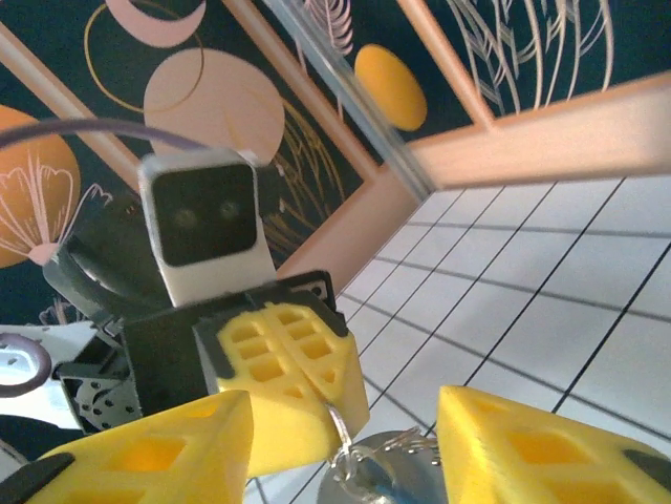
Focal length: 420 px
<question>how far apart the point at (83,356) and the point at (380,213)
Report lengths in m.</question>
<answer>Best guess: 0.705 m.</answer>
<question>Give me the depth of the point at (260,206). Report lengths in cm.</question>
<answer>Looks like 18.4 cm.</answer>
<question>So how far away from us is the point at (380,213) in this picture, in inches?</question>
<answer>Maybe 35.8 in.</answer>
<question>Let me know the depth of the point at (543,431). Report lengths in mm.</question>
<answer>The depth is 70 mm.</answer>
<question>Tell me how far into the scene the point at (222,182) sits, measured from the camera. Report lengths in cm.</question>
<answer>Roughly 16.6 cm.</answer>
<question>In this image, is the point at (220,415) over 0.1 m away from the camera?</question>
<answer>No.</answer>
